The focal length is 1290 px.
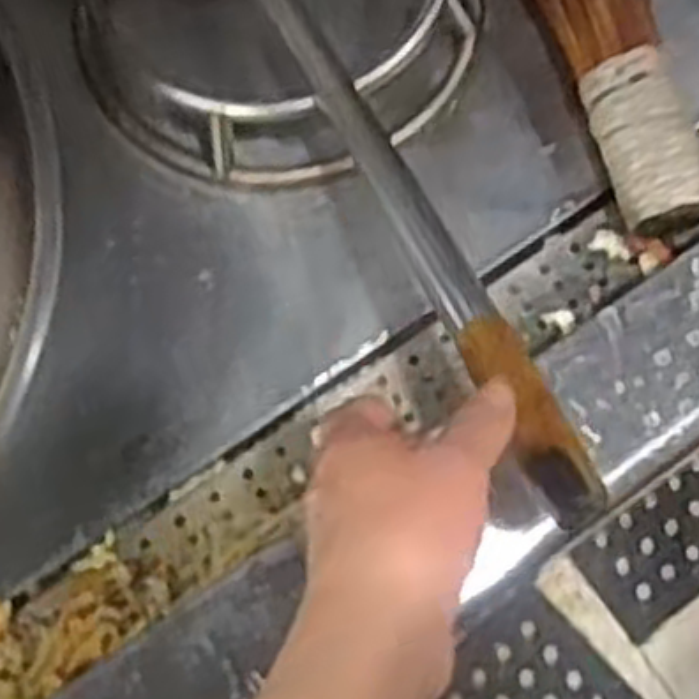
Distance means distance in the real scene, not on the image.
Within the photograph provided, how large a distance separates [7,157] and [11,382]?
0.389 ft

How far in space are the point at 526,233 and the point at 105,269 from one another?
224mm

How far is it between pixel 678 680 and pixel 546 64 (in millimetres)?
817

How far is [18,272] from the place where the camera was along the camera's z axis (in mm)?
679

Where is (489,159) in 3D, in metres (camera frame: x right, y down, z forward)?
(0.076, -0.103, 0.698)

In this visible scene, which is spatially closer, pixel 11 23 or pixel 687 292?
pixel 687 292

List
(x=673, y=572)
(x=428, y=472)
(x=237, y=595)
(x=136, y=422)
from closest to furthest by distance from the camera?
(x=428, y=472), (x=237, y=595), (x=136, y=422), (x=673, y=572)

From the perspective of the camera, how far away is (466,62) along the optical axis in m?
0.70

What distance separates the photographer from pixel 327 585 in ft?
1.29

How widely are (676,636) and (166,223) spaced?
0.85 m

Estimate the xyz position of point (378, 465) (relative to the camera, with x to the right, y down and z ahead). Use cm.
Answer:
(1.0, 3.7, 41.8)

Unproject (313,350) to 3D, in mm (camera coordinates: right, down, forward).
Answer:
(-18, 0, 661)

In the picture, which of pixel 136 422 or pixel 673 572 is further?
pixel 673 572

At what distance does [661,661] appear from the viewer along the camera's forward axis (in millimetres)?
1316

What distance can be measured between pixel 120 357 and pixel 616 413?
255mm

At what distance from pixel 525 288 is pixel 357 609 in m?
0.32

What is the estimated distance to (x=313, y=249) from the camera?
670 millimetres

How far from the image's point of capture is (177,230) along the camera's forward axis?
0.69 m

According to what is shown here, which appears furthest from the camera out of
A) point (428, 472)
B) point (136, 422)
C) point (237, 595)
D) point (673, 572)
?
point (673, 572)

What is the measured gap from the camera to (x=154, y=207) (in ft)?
2.26

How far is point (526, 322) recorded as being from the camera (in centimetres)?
66.1

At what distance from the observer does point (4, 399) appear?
0.67 metres

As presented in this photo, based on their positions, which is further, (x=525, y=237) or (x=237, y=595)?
(x=525, y=237)
